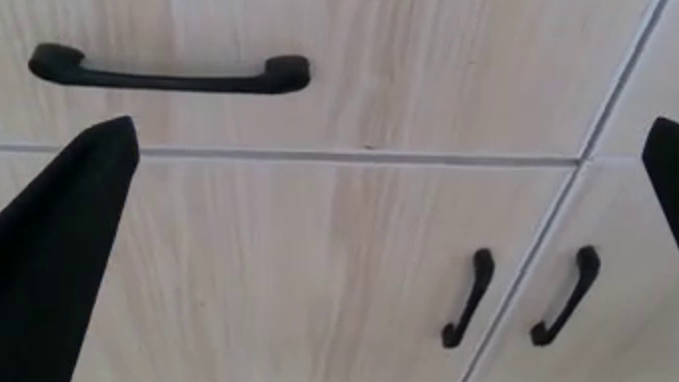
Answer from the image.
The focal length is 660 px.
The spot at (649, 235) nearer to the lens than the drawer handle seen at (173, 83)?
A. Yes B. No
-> B
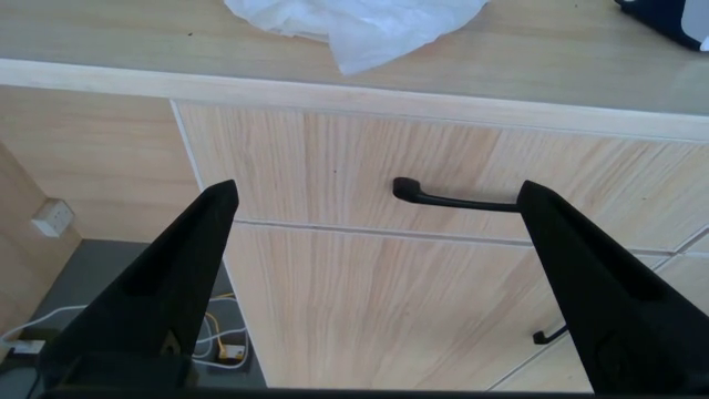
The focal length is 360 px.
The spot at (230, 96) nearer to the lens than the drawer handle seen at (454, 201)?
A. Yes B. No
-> A
